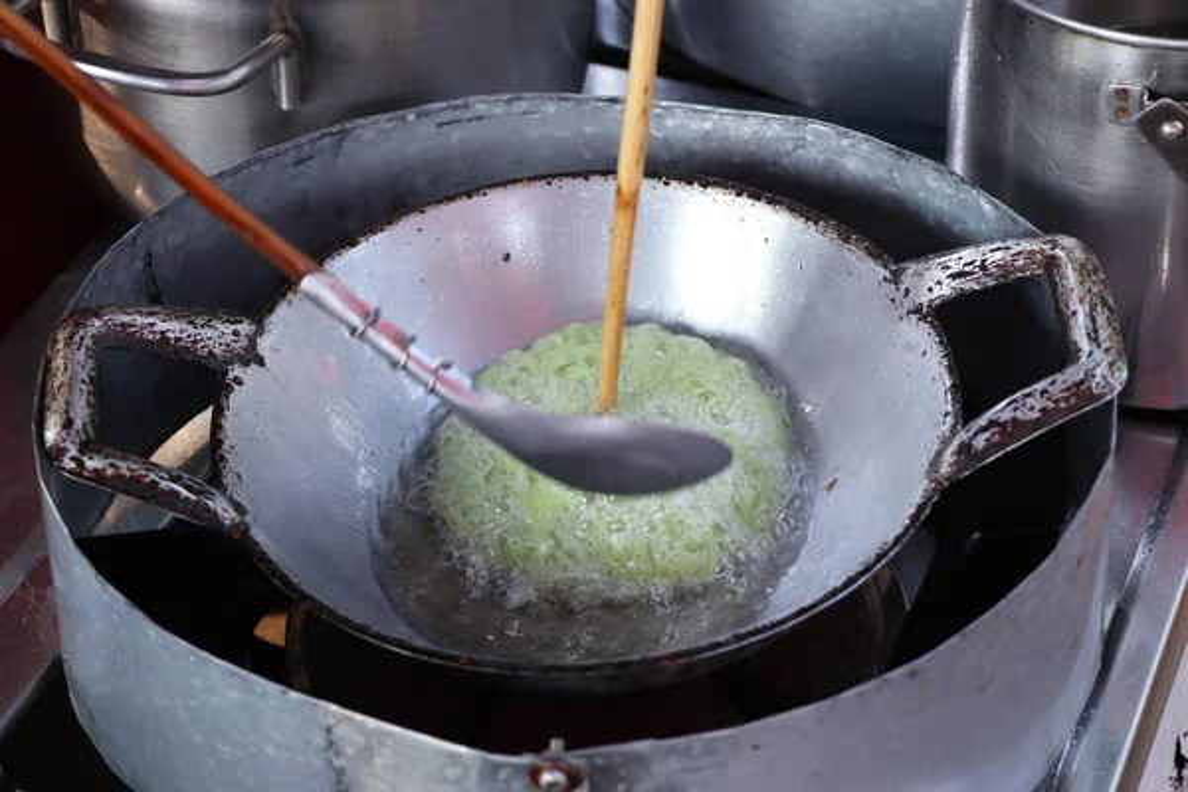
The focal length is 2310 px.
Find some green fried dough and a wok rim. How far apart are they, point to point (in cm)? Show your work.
Green fried dough: pixel (608, 523), depth ≈ 110.7 cm
Wok rim: pixel (620, 664), depth ≈ 96.6 cm
Difference in the image plane ≈ 5.1 cm
Depth difference = 110.7 - 96.6 = 14.1 cm
Total distance = sqrt(difference in the image plane^2 + depth difference^2) = sqrt(5.1^2 + 14.1^2) = 15.0 cm
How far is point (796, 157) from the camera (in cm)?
124.2
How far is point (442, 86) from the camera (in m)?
1.29
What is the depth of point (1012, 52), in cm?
119.6
